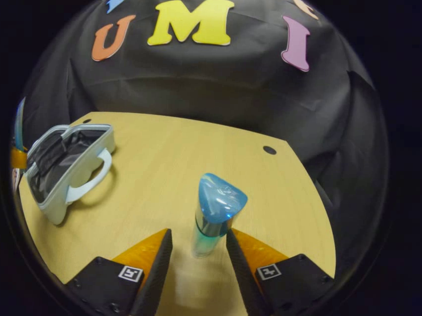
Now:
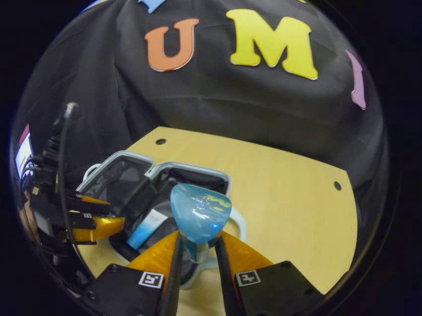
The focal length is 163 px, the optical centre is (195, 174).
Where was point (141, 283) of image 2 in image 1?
on the gripper
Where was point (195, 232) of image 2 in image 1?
moved
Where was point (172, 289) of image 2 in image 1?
on the gripper
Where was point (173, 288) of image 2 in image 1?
on the gripper
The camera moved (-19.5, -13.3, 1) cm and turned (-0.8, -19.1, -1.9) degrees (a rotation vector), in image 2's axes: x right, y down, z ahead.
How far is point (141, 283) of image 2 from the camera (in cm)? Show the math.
Match in image 1: it moves with the camera, so can't triangulate
Estimated depth ≈ 6.4 cm
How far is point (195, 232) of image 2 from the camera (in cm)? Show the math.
Match in image 1: it moved, so can't triangulate
Estimated depth ≈ 9.4 cm
